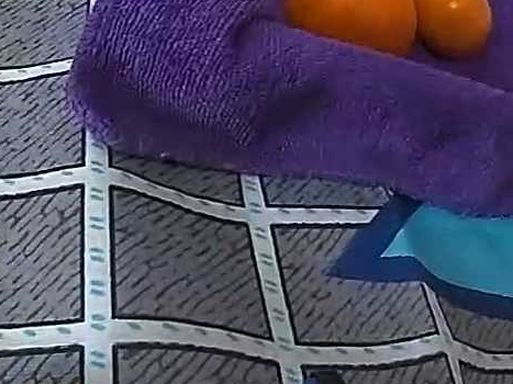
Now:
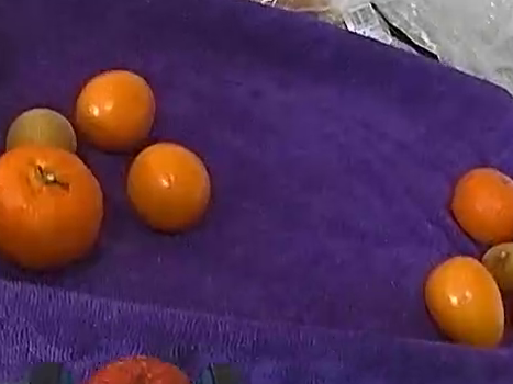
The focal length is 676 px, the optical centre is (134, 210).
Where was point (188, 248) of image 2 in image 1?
[472, 77]
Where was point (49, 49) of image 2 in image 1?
out of view
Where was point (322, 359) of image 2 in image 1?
out of view
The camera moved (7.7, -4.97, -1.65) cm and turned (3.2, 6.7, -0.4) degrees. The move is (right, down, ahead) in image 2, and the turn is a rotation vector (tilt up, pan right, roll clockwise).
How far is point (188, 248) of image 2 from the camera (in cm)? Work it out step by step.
Match in image 1: (472, 77)
Lens distortion: too large to triangulate
Depth by eye ≈ 25.4 cm
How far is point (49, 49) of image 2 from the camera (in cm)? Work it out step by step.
Match in image 1: out of view, so can't triangulate
Depth by eye ≈ 31.0 cm
